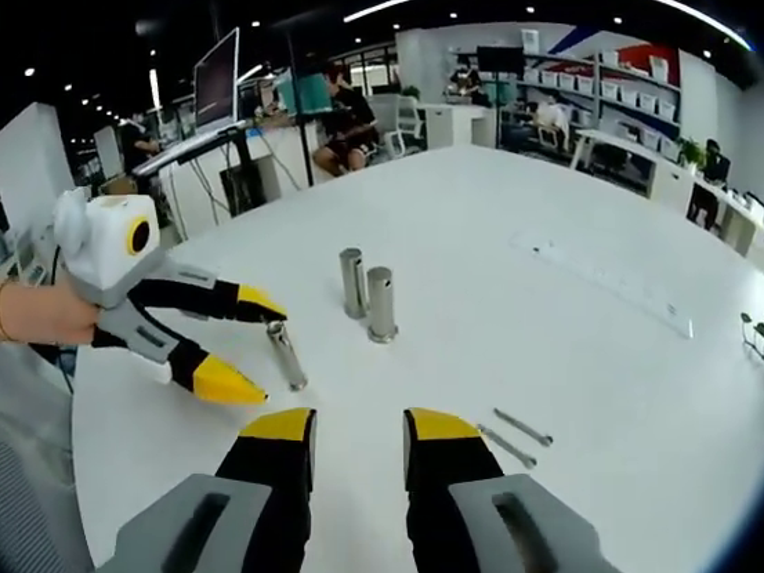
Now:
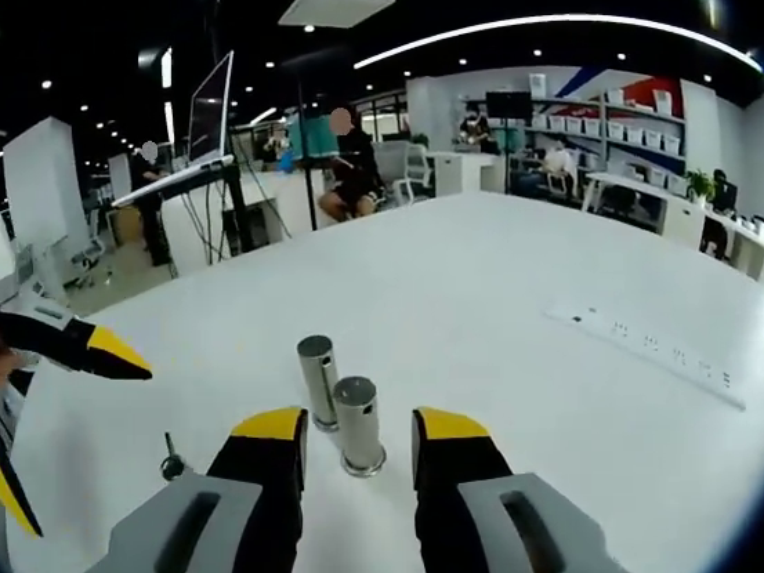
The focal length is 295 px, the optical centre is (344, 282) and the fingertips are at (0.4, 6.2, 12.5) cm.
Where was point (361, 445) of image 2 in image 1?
[381, 317]
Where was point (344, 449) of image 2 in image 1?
[370, 324]
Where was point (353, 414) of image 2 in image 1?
[377, 289]
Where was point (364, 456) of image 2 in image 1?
[383, 326]
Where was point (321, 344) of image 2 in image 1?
[353, 252]
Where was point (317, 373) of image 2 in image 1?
[351, 271]
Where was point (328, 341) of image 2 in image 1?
[358, 251]
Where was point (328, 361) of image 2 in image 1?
[359, 262]
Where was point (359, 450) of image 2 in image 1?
[380, 322]
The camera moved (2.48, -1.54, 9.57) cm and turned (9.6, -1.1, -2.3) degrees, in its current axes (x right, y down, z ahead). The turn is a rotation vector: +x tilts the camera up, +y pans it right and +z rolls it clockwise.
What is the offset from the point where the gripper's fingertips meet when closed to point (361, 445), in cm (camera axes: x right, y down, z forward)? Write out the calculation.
Match in image 1: (381, 317)
Lens distortion: too large to triangulate
Depth: about 13.1 cm
Right of the camera: about 0.9 cm
Down from the camera: about 8.1 cm
From the fingertips = (right, down, depth) - fingertips = (0.9, 8.1, 13.1) - (0.4, 6.2, 12.5) = (0.5, 1.9, 0.6) cm
Between the fingers? no
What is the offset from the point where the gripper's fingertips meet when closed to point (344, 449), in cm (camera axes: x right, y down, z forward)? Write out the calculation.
Match in image 1: (370, 324)
Lens distortion: too large to triangulate
Depth: about 13.9 cm
Right of the camera: about 0.0 cm
Down from the camera: about 8.9 cm
From the fingertips = (right, down, depth) - fingertips = (0.0, 8.9, 13.9) - (0.4, 6.2, 12.5) = (-0.4, 2.7, 1.4) cm
Between the fingers? no
